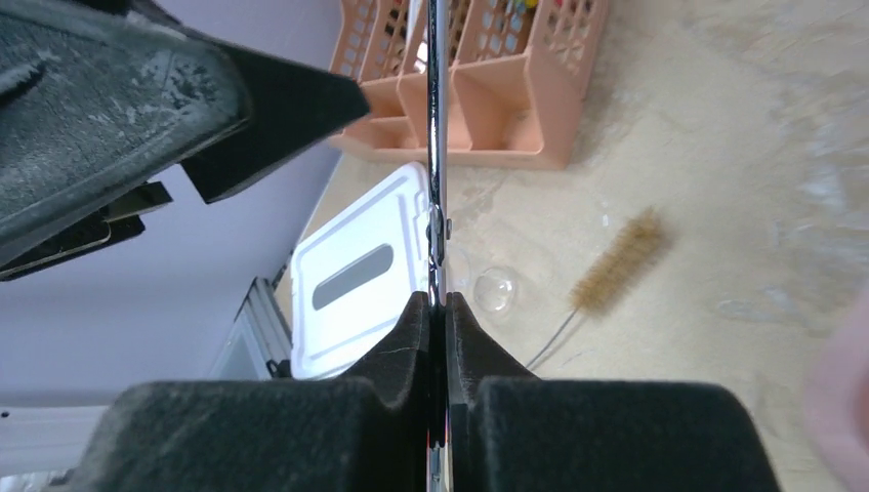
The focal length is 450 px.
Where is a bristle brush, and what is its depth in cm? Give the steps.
Location: (637, 241)
Endpoints: (580, 279), (610, 305)
Span in the image = sqrt((610 - 580)**2 + (305 - 279)**2) = 40 px
Real span ~ 3.1 cm
Distance = focal length * real span / span in the image = 450 * 3.1 / 40 = 34.9 cm
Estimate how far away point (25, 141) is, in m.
0.08
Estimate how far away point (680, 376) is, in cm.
30.1
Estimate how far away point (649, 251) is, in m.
0.33
